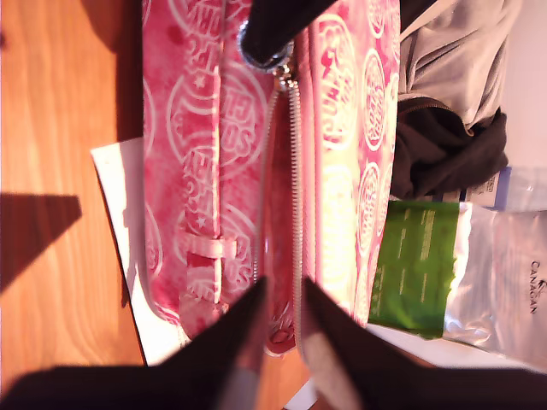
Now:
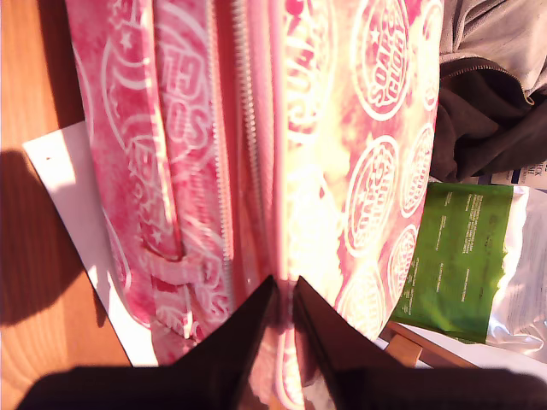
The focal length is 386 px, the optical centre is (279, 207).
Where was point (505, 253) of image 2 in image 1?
[455, 259]
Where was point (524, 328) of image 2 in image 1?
[473, 322]
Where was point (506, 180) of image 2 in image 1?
[454, 198]
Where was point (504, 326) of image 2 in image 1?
[457, 322]
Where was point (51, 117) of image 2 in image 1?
[113, 132]
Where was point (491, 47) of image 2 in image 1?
[437, 89]
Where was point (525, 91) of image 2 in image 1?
[465, 125]
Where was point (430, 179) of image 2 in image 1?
[391, 200]
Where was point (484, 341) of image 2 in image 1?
[441, 335]
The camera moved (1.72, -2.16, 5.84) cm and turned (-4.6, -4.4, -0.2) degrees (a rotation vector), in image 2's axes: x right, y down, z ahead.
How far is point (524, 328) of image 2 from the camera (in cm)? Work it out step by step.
In image 1: (473, 322)
Lens distortion: small
With the camera's turn undone = (473, 322) rotated by (4.6, 4.4, 0.2) degrees = (507, 294)
Disparity in y = 294 − 328 = -34 px
Pixels from centre = 294 − 207 = 87 px
Depth = (focal length × move down − pixels from centre × move ahead) ÷ disparity = (386 × (-2.16) − 87 × 5.84) ÷ (-34) = (-833.76 − 508.08) ÷ (-34) = -1341.84 ÷ (-34) = 39.5 cm
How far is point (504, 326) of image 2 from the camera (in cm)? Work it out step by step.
In image 1: (457, 322)
Lens distortion: small
With the camera's turn undone = (457, 322) rotated by (4.6, 4.4, 0.2) degrees = (490, 293)
Disparity in y = 293 − 326 = -33 px
Pixels from centre = 293 − 207 = 86 px
Depth = (focal length × move down − pixels from centre × move ahead) ÷ disparity = (386 × (-2.16) − 86 × 5.84) ÷ (-33) = (-833.76 − 502.24) ÷ (-33) = -1336 ÷ (-33) = 40.5 cm
